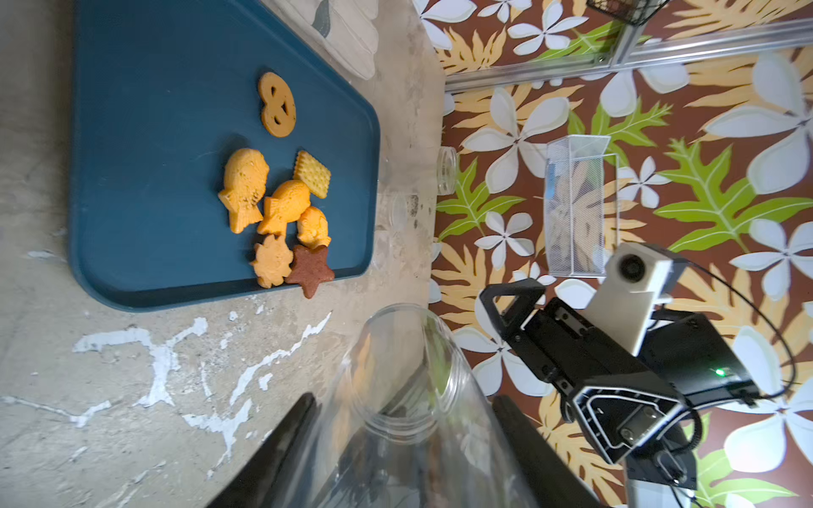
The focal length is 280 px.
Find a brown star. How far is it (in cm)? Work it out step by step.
Position in the image: (311, 272)
Endpoints: (309, 298), (310, 249)
Size in pixels = √((310 - 309)² + (298 - 249)²) = 49 px
Physical size ≈ 4.7 cm
Distance = focal length × physical size / size in pixels = 280 × 4.7 / 49 = 26.9 cm
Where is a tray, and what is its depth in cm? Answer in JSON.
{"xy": [170, 64], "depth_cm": 18.3}
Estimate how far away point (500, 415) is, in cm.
8.3
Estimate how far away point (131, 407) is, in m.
0.183
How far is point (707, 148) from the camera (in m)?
0.586
